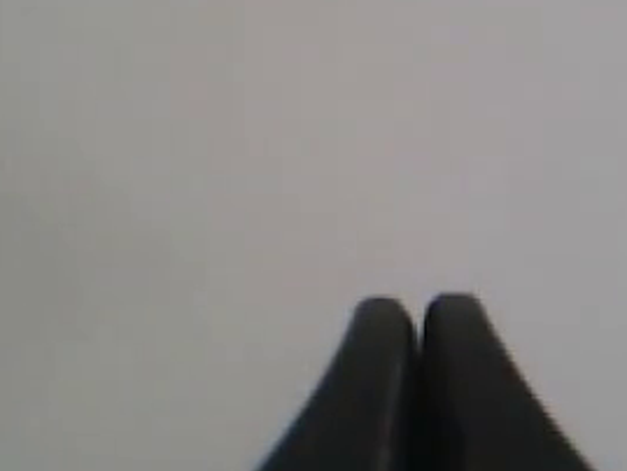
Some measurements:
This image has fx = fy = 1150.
Relative to the camera, the spot at pixel column 152, row 141 sits at a depth of 27.0 inches.
Relative to the camera, the spot at pixel column 565, row 241 sits at a depth of 26.4 inches.
Relative to the camera, the spot at pixel column 115, row 64 sits at a depth of 26.5 inches.
Relative to the camera, the spot at pixel column 252, row 360 sits at a depth of 28.3 inches.
Relative to the camera, the spot at pixel column 446, row 22 sits at a depth of 25.2 inches.
Relative to the camera, the spot at pixel column 166, row 92 sits at a depth of 26.5 inches.
As the crow flies, the spot at pixel column 565, row 241 to the spot at pixel column 115, row 64 is 11.1 inches.
The 3D distance between the spot at pixel column 579, row 166 and the spot at pixel column 152, row 141 comes to 9.8 inches.
